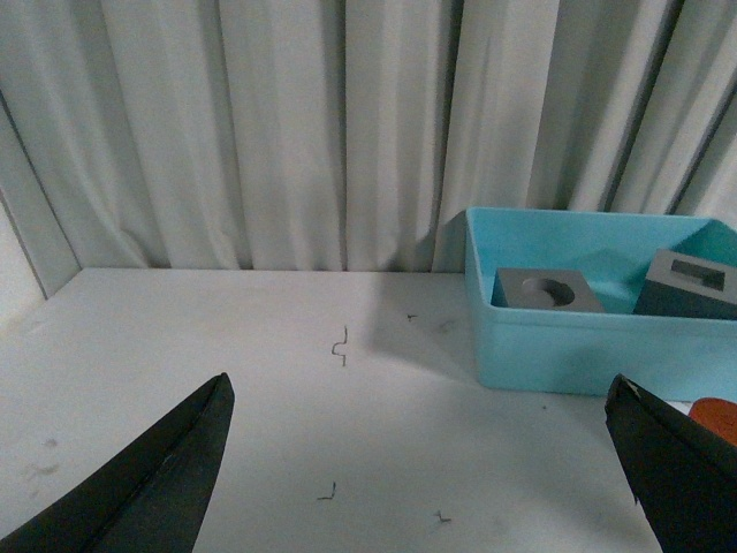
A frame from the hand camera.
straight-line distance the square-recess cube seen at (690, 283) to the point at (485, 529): 328 millimetres
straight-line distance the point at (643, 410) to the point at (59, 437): 481 millimetres
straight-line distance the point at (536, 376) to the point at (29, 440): 471 millimetres
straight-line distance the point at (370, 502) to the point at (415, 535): 42 millimetres
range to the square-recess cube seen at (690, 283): 465 millimetres
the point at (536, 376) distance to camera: 442 millimetres
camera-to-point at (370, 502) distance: 358 millimetres
